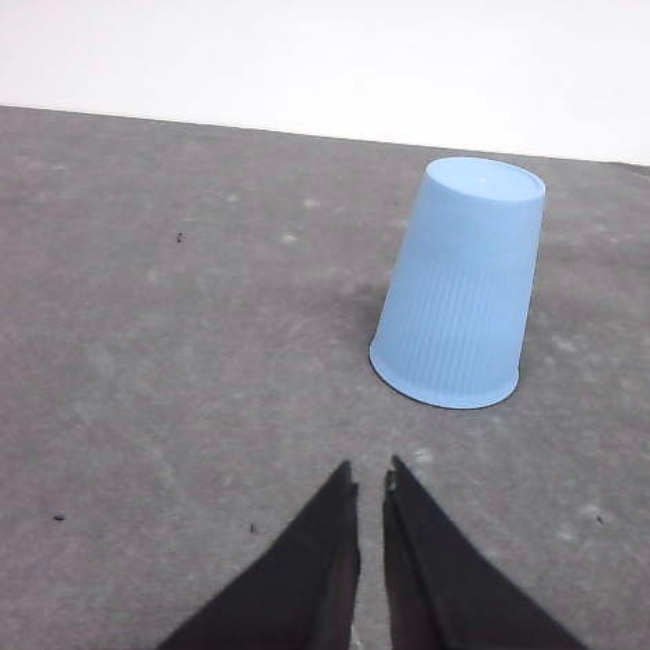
How wide does the blue cup measure?

2.7 inches

Need to know how long the blue cup is before moving on.

5.0 inches

